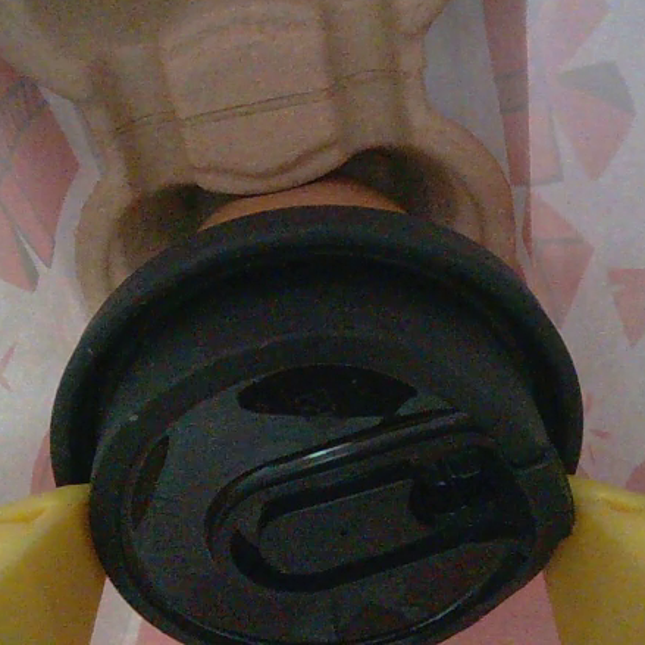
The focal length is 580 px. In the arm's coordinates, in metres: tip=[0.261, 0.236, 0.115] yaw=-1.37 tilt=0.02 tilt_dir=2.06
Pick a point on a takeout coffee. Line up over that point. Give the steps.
Takeout coffee: at (315, 441)
Where the gripper would land: (322, 510)
Gap right in the picture ≈ -0.001 m
Gap up in the picture ≈ 0.022 m
Picture right, in the arm's axes = (cos(yaw), sin(yaw)) = (cos(-1.37), sin(-1.37)) = (0.199, -0.980)
Picture up, in the arm's axes = (-sin(yaw), cos(yaw)) = (0.980, 0.199)
Move = gap right · picture right + gap up · picture up = -0.001 · (0.199, -0.980) + 0.022 · (0.980, 0.199) = (0.021, 0.005) m
Target = tip + move = (0.261, 0.236) + (0.021, 0.005) = (0.282, 0.241) m
Length of the move = √(0.021² + 0.005²) = 0.022 m
Lined up to begin with (within 0.02 m)? 0.022 ≥ 0.02, so no
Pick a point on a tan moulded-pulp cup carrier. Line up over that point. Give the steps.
Tan moulded-pulp cup carrier: at (257, 87)
Where the gripper would land: (322, 510)
Gap right in the picture ≈ -0.011 m
Gap up in the picture ≈ 0.061 m
Picture right, in the arm's axes = (cos(yaw), sin(yaw)) = (cos(-1.37), sin(-1.37)) = (0.199, -0.980)
Picture up, in the arm's axes = (-sin(yaw), cos(yaw)) = (0.980, 0.199)
Move = gap right · picture right + gap up · picture up = -0.011 · (0.199, -0.980) + 0.061 · (0.980, 0.199) = (0.058, 0.023) m
Target = tip + move = (0.261, 0.236) + (0.058, 0.023) = (0.319, 0.259) m
Length of the move = √(0.058² + 0.023²) = 0.062 m
Lined up to begin with (within 0.02 m)? 0.062 ≥ 0.02, so no
